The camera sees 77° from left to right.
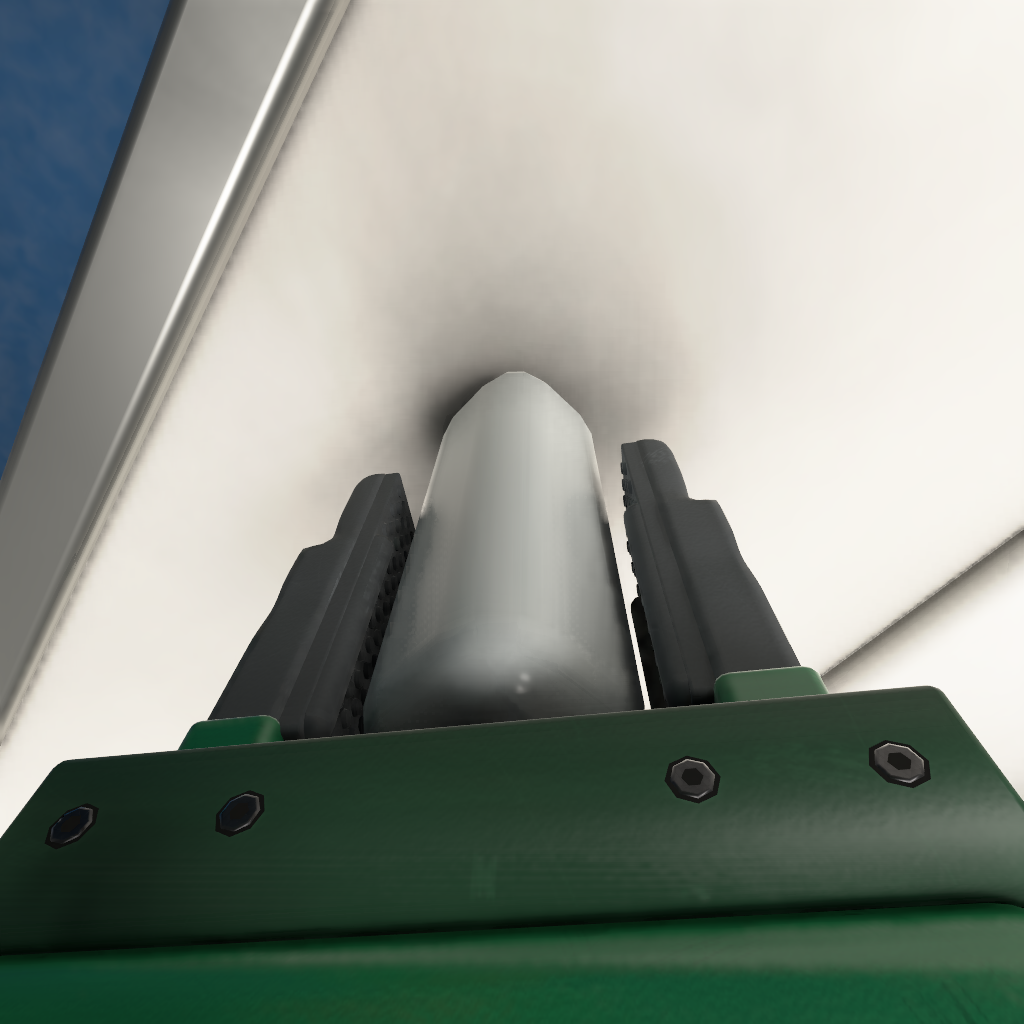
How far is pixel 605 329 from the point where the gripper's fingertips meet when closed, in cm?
5.8

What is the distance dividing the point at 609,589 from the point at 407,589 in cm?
3.3

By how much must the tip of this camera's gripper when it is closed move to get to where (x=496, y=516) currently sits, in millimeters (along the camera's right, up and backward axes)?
(-4, -1, 50)

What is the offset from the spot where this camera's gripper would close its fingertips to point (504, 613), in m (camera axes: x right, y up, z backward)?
(-0.002, -0.014, 0.071)

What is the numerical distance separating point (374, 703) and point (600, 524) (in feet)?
0.18

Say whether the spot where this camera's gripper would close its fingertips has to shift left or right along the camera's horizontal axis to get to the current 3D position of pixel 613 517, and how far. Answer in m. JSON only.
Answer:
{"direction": "right", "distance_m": 0.031}

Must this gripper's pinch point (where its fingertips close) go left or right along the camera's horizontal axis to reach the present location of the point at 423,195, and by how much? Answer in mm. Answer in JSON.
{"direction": "left", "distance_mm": 23}

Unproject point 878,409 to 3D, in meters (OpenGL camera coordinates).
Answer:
(0.104, 0.029, -0.183)

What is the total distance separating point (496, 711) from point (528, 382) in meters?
0.10

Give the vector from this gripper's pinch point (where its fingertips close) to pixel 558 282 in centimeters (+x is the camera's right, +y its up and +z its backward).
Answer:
(1.1, 5.9, -1.4)

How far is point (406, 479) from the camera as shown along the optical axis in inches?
7.82

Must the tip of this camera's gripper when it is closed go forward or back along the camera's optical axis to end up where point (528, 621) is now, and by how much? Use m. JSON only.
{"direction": "back", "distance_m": 0.071}

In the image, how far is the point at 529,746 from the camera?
6.4cm

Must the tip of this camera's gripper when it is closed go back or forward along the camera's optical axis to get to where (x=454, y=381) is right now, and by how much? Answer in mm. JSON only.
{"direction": "forward", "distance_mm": 29}

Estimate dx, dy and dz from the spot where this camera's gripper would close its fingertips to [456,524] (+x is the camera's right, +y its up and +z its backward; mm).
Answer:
(-11, -3, 46)

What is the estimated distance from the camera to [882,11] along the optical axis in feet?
0.45

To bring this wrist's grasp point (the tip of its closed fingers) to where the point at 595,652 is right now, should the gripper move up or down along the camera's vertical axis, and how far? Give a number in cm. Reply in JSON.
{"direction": "down", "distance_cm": 2.0}

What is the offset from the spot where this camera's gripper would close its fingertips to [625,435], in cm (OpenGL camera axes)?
(3.2, 2.2, -3.5)

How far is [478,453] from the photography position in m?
0.13

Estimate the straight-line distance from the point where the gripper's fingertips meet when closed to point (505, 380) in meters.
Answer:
0.03
